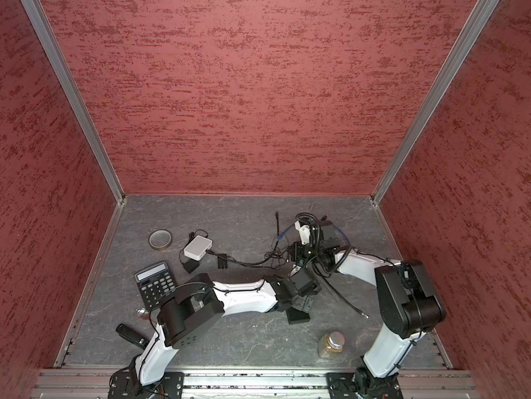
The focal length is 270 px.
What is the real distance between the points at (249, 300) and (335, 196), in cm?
87.8
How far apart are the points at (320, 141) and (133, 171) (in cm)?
79.3
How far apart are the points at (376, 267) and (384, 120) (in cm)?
70.4
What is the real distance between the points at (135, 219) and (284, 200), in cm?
66.7
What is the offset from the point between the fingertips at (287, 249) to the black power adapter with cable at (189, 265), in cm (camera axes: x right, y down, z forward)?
-36.0, 5.8, -0.4
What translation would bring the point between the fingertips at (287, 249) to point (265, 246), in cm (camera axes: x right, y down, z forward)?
-7.1, -0.1, 8.6
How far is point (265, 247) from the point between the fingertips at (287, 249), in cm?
11.5
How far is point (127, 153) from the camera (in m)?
1.10
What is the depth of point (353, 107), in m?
0.95
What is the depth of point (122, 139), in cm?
105.1
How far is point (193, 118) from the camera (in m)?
0.97
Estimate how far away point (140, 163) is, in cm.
114.1
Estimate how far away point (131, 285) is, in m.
0.95
